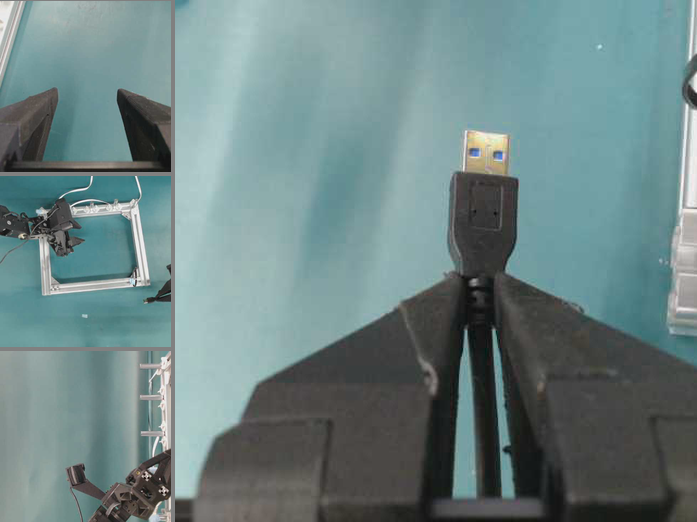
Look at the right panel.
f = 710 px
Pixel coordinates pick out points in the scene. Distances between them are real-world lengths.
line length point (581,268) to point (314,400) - 156 mm
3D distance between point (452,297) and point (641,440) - 65 mm
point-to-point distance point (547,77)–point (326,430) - 191 mm
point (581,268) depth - 221 mm
